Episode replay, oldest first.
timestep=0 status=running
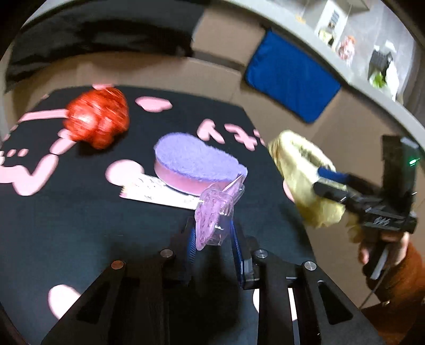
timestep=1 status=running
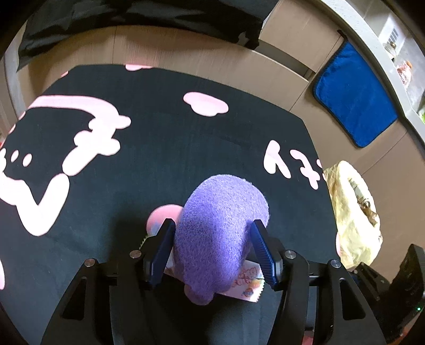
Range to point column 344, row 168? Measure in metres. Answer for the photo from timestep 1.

0.280

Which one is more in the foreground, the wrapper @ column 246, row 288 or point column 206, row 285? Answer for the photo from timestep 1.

point column 206, row 285

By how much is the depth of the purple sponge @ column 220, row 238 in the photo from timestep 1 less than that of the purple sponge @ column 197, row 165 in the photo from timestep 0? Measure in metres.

0.072

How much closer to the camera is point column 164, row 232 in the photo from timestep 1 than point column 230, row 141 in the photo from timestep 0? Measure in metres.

0.201

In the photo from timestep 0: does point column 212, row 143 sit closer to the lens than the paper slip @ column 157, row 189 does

No.

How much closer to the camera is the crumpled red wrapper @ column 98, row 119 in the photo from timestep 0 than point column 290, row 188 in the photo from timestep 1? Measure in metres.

0.051

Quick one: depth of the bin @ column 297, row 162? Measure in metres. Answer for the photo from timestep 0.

0.301

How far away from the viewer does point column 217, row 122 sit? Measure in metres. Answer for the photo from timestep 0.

0.330

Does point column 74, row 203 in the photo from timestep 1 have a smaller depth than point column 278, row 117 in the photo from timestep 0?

Yes.

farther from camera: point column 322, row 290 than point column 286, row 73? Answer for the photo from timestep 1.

No.

